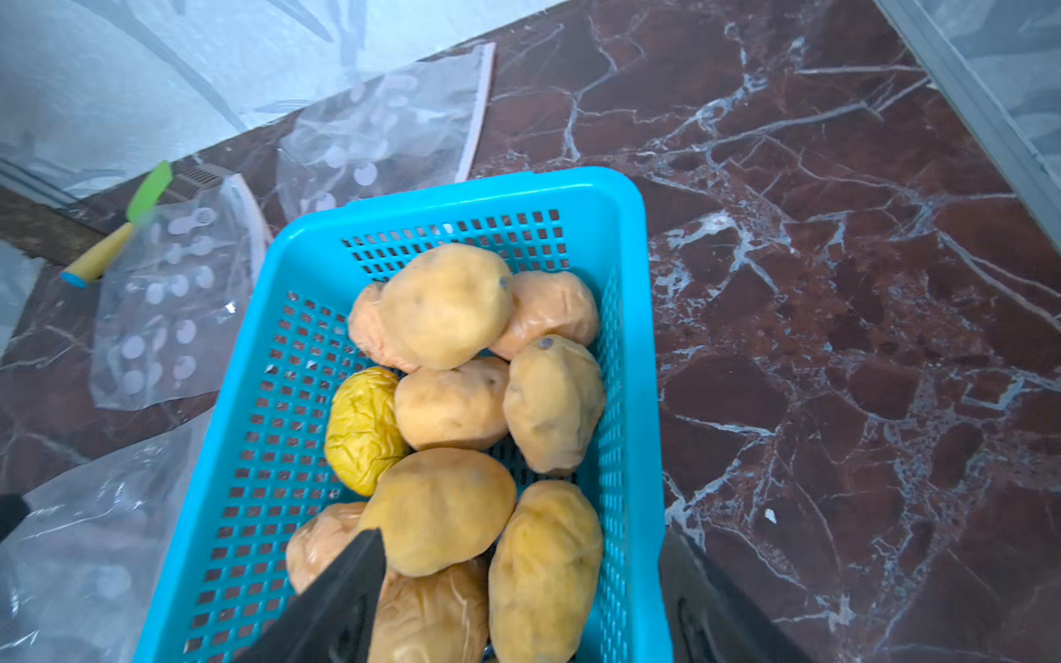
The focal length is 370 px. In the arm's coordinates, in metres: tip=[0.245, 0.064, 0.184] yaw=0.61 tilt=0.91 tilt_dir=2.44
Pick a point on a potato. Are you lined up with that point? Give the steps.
Potato: pixel (550, 546)
Spot straight below the gripper: (589, 525)
Gap right in the image ≈ -0.018 m
Gap up in the image ≈ -0.010 m
Image right, in the arm's axes = (cos(yaw), sin(yaw)) = (cos(0.61), sin(0.61)) = (0.820, 0.573)
Image up, in the arm's axes = (-sin(yaw), cos(yaw)) = (-0.573, 0.820)
Move = gap right * image right + gap up * image up = -0.018 * (0.820, 0.573) + (-0.010) * (-0.573, 0.820) = (-0.009, -0.019) m
New position = tip + move = (0.245, 0.064) + (-0.009, -0.019) = (0.236, 0.045) m
Distance to move = sqrt((-0.009)^2 + (-0.019)^2) = 0.021 m
Lined up (within 0.02 m)? 0.021 >= 0.02, so no
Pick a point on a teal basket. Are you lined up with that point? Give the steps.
Teal basket: pixel (565, 219)
Spot straight below the gripper: (589, 525)
Gap right in the image ≈ 0.000 m
Gap up in the image ≈ 0.167 m
Image right, in the arm's axes = (cos(yaw), sin(yaw)) = (cos(0.61), sin(0.61)) = (0.820, 0.573)
Image up, in the arm's axes = (-sin(yaw), cos(yaw)) = (-0.573, 0.820)
Move = gap right * image right + gap up * image up = 0.000 * (0.820, 0.573) + 0.167 * (-0.573, 0.820) = (-0.096, 0.137) m
New position = tip + move = (0.245, 0.064) + (-0.096, 0.137) = (0.149, 0.201) m
Distance to move = sqrt((-0.096)^2 + 0.137^2) = 0.167 m
Lined up (within 0.02 m)? 0.167 >= 0.02, so no
